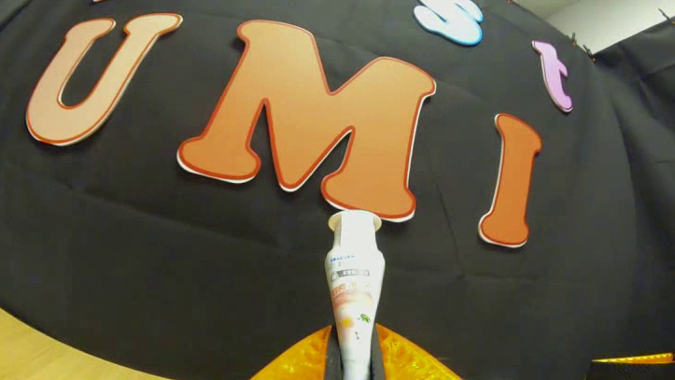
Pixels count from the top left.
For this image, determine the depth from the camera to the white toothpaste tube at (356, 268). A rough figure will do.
14 centimeters, roughly.
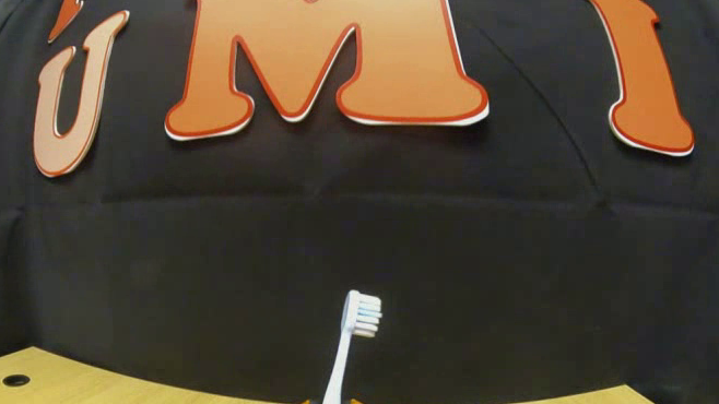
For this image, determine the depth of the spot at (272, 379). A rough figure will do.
36 centimeters, roughly.
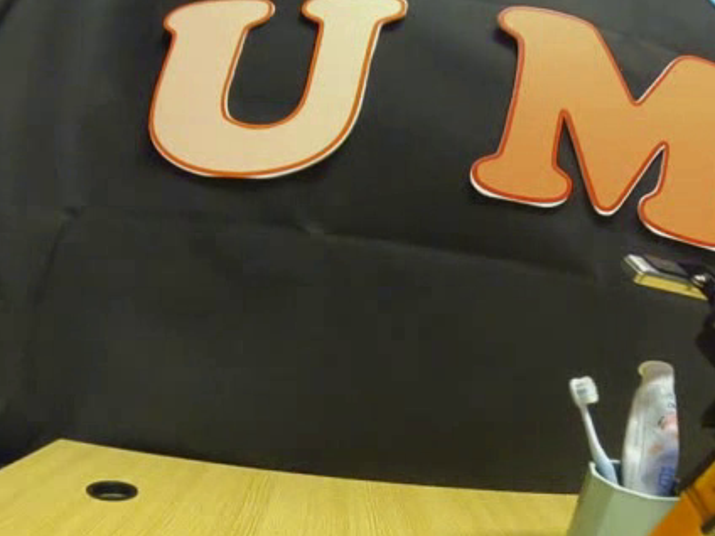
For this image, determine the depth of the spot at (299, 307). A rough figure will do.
63 centimeters, roughly.
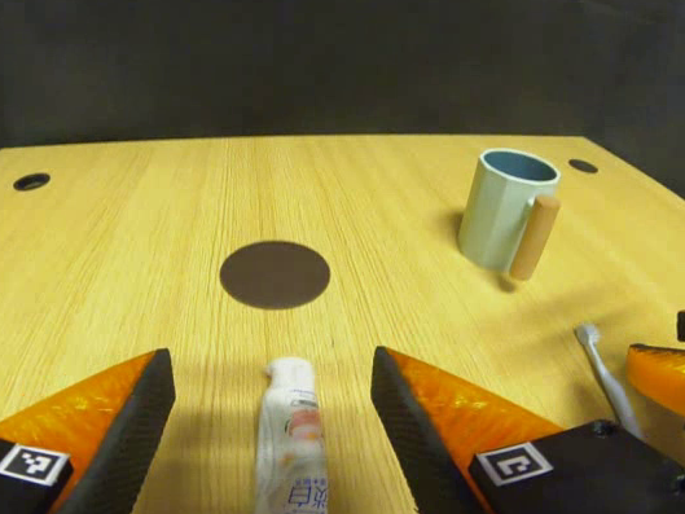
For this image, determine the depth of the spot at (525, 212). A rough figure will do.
31 centimeters, roughly.
